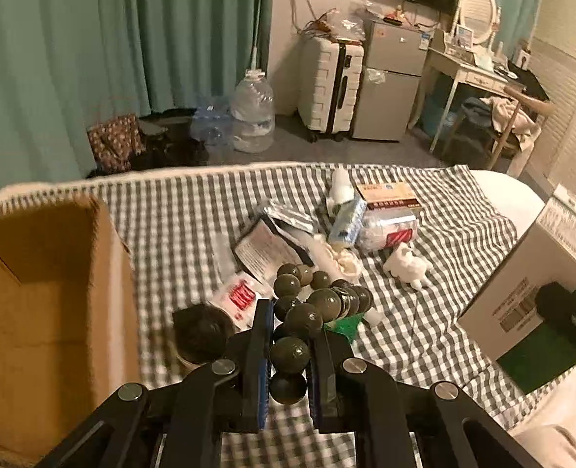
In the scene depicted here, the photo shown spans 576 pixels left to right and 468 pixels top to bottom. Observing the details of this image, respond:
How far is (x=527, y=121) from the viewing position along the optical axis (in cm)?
127.9

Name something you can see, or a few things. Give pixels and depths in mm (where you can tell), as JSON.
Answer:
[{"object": "medicine box", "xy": [548, 264]}, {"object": "tissue pack", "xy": [349, 222], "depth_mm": 417}, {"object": "flat carton", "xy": [388, 195], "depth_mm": 501}, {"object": "open cardboard box", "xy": [37, 318], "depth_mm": 310}, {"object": "checked cloth", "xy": [179, 230], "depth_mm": 447}, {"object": "white figurine", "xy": [408, 269], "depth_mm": 408}]

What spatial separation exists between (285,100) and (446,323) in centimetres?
191.8

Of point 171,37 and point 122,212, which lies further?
point 171,37

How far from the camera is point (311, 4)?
1.493 metres

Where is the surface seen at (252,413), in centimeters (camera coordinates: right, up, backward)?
(-0.9, -4.5, -6.7)

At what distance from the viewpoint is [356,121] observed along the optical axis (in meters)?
1.756

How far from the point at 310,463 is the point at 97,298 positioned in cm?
26.8

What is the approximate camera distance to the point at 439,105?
70.80 inches

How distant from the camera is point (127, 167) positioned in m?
1.365

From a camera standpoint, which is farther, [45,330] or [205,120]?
[205,120]

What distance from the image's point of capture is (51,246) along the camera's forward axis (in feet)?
0.984

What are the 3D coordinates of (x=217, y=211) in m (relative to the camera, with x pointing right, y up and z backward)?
(-0.112, 0.036, -0.477)

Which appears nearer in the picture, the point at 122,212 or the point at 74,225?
the point at 74,225

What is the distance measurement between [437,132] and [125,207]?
6.571 feet

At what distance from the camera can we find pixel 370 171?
1.889 ft

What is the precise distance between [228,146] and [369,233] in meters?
1.355

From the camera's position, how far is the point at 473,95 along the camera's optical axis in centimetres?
156.1
